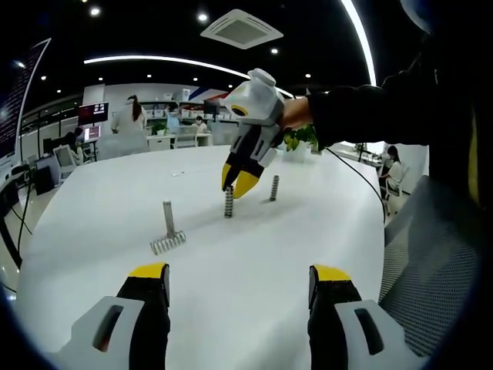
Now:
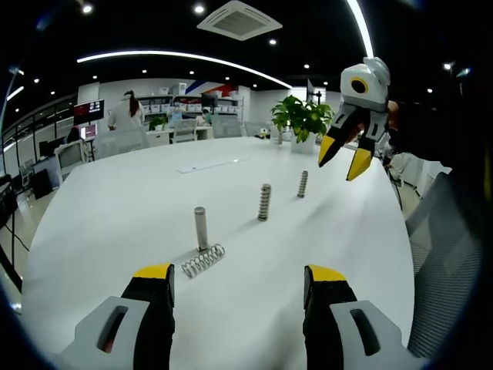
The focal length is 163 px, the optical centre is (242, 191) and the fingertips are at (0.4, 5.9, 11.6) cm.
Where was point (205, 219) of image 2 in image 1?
[171, 210]
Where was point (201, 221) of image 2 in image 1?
[168, 211]
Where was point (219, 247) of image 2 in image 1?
[182, 234]
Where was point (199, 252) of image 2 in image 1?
[166, 236]
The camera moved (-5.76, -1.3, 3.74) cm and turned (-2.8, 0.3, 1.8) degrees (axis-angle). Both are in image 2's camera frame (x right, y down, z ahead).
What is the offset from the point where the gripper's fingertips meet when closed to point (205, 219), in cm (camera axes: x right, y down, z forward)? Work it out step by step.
Match in image 1: (171, 210)
Lens distortion: too large to triangulate
Estimated depth ≈ 16.8 cm
Right of the camera ≈ -4.0 cm
Down from the camera ≈ 2.9 cm
From the fingertips = (right, down, depth) - fingertips = (-4.0, 2.9, 16.8) - (0.4, 5.9, 11.6) = (-4.4, -3.0, 5.2) cm
Between the fingers? no
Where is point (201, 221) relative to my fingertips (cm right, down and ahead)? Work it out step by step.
Match in image 1: (168, 211)
Lens distortion: too large to triangulate
Estimated depth ≈ 16.5 cm
Right of the camera ≈ -4.3 cm
Down from the camera ≈ 3.1 cm
From the fingertips = (right, down, depth) - fingertips = (-4.3, 3.1, 16.5) - (0.4, 5.9, 11.6) = (-4.7, -2.8, 4.9) cm
Between the fingers? no
